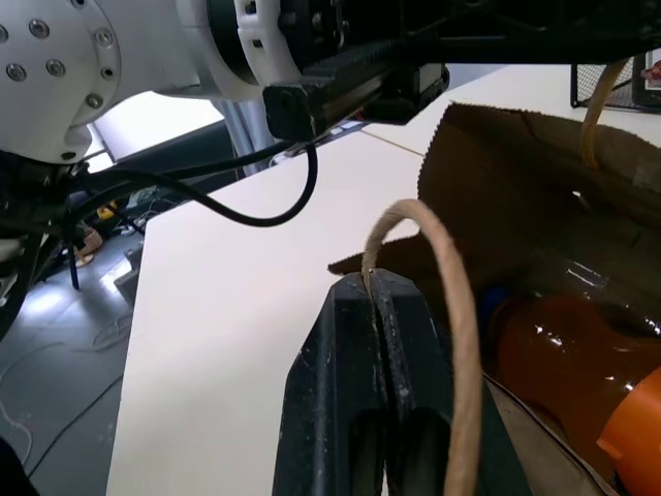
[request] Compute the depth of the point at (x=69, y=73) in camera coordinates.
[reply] Around 15.0 centimeters.
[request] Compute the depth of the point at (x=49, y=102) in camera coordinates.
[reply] Around 15.4 centimeters.
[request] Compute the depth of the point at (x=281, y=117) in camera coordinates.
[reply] Around 10.3 centimeters.
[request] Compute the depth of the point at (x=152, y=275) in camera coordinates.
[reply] Around 48.2 centimeters.
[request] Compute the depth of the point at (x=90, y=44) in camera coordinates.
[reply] Around 14.8 centimeters.
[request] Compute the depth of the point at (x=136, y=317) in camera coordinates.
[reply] Around 41.5 centimeters.
